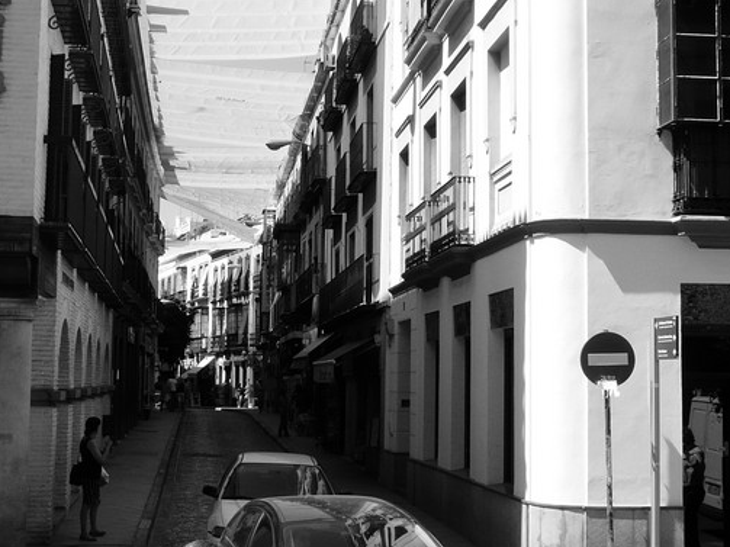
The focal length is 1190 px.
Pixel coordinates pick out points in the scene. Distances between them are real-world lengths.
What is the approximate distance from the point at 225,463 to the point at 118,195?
25.5ft

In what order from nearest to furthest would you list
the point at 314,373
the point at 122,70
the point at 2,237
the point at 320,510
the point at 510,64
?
the point at 320,510
the point at 2,237
the point at 510,64
the point at 122,70
the point at 314,373

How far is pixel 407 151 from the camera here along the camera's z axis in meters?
24.2

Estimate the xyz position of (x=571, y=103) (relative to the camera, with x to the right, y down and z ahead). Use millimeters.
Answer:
(2360, -1952, 13870)

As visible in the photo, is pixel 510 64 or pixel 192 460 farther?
pixel 192 460

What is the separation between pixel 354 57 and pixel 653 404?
63.7 ft

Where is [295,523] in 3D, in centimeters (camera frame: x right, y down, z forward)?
(-55, 195, 931)

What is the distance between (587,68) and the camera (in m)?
13.9

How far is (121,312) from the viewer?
3253 cm

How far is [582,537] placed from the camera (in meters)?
13.3

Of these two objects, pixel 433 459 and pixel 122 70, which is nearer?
pixel 433 459

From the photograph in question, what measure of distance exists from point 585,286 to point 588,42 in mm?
2812

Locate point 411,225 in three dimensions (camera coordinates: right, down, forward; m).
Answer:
(0.86, -0.89, 22.31)

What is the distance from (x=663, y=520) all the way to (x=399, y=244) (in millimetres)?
11890

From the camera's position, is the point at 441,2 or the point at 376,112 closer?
the point at 441,2

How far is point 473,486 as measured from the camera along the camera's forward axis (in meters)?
16.8

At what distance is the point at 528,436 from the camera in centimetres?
1416

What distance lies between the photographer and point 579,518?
13325 mm

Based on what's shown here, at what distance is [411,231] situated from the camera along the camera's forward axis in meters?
22.0

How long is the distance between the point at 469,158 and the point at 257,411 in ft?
169

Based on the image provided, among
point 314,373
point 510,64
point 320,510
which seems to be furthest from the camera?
point 314,373

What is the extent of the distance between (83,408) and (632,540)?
11.7 meters

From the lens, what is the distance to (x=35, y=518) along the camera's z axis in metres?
15.5
